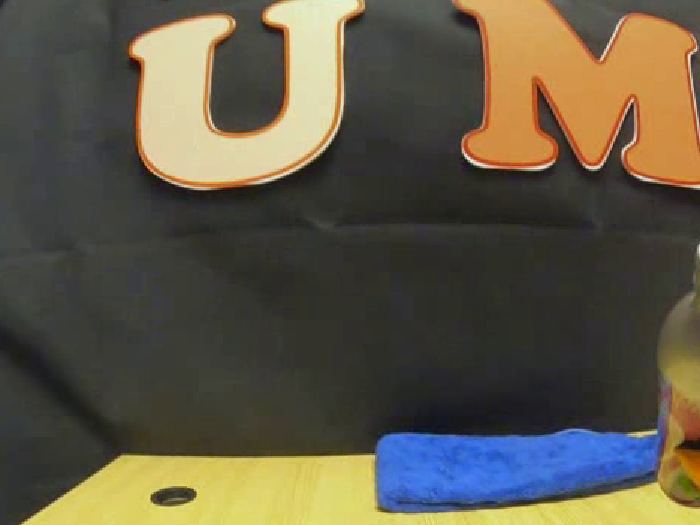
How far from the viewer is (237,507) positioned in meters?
0.440

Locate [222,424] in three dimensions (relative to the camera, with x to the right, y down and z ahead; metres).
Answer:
(-0.177, 0.242, 0.598)

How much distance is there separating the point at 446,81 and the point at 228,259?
37.2 cm

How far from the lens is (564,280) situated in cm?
54.7

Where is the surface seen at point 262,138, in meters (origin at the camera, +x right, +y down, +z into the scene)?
(-0.109, -0.182, 0.583)

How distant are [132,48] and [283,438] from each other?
674 mm

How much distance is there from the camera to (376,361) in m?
0.580

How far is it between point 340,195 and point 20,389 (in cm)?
54.0

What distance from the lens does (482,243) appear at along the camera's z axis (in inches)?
21.95

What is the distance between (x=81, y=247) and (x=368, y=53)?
1.527 ft

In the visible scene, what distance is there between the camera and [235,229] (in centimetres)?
58.5

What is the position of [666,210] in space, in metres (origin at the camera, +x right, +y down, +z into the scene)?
(0.395, -0.100, 0.514)

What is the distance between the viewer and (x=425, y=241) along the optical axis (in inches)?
22.28

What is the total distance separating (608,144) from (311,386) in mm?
517

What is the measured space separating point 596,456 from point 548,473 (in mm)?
64

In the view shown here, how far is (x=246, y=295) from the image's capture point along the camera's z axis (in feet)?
1.926

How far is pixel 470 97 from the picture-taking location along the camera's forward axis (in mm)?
557

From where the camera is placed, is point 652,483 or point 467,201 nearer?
point 652,483

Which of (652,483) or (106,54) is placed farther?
(106,54)

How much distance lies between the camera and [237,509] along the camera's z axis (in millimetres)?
436

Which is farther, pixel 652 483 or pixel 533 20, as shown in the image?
pixel 533 20
